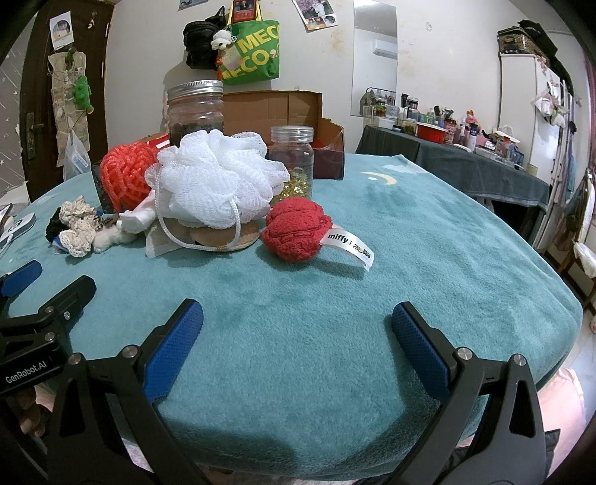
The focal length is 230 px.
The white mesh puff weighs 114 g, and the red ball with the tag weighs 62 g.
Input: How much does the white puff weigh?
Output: 114 g
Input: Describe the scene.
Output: A table covered in soft teal fabric holds a white mesh puff, red textured items, glass jars and a cardboard box. Black gripper jaws with blue pads reach in from the bottom edge. Behind it are a dark door, hanging bags and a cluttered table beside a white cabinet.
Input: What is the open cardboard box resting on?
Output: The open cardboard box is on the table with the teal cover.
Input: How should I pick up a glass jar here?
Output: Grip it gently but firmly around its body and keep it upright, since glass can slip or break.
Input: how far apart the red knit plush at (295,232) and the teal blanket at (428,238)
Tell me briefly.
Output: Estimated: 12.2 cm.
